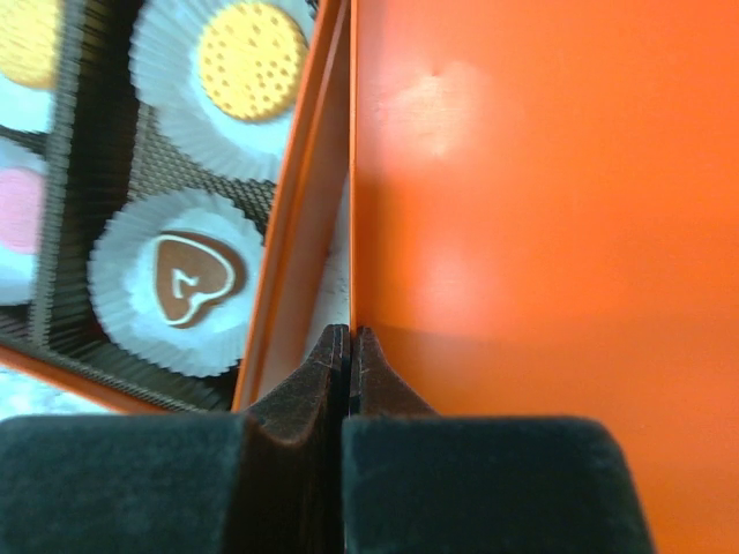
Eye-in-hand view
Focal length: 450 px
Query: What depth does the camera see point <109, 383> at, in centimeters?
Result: ~19.4 centimeters
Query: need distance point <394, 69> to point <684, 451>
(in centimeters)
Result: ~16.8 centimeters
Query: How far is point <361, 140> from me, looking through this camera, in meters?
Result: ~0.151 meters
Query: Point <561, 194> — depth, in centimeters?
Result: ~15.1 centimeters
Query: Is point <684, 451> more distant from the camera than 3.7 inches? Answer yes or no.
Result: yes
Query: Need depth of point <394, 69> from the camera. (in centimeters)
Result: ~14.7 centimeters
